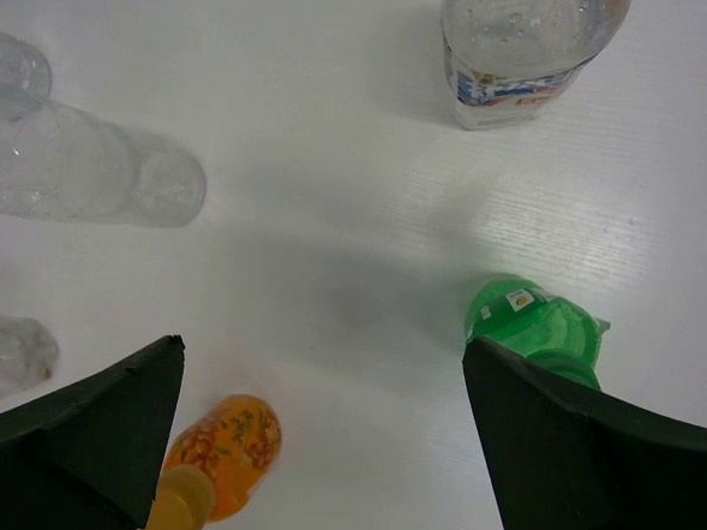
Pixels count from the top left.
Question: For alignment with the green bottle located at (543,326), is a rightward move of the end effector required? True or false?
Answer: True

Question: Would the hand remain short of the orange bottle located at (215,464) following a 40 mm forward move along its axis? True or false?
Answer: False

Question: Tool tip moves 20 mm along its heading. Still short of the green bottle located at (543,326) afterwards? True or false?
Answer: True

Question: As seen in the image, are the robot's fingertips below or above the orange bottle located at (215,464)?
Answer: Above

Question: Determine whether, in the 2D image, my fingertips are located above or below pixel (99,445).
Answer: Above

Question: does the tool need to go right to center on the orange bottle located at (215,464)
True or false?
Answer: False

